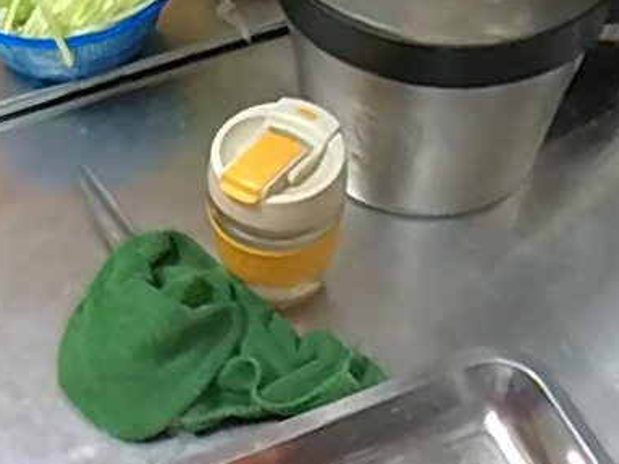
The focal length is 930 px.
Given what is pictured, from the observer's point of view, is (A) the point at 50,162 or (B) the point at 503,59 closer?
(B) the point at 503,59

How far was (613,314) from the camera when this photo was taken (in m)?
0.636

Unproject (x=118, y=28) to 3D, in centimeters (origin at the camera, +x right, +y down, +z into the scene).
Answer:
(-14.7, -15.6, 70.0)

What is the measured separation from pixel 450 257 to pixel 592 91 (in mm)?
194

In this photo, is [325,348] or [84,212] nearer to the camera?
[325,348]

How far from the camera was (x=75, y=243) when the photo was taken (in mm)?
658

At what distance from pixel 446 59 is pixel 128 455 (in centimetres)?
30.3

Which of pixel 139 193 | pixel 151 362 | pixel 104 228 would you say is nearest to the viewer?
pixel 151 362

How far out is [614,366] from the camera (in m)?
0.613

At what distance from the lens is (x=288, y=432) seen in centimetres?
51.8

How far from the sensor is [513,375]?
1.832ft

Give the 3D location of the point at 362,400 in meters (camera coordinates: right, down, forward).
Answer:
(0.030, 0.095, 0.531)

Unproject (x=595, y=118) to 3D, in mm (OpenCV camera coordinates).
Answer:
(229, -91, 753)

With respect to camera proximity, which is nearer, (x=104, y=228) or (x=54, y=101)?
(x=104, y=228)

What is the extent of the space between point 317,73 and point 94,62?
0.195m

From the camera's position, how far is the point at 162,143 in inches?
29.21

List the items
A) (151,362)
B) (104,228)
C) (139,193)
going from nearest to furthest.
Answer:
(151,362), (104,228), (139,193)

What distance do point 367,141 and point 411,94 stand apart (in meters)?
0.046

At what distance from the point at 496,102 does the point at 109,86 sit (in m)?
0.322

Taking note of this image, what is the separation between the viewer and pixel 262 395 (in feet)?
1.829

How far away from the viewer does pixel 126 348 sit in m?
0.545

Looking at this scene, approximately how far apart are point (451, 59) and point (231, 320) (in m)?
0.205

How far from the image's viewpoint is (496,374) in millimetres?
558
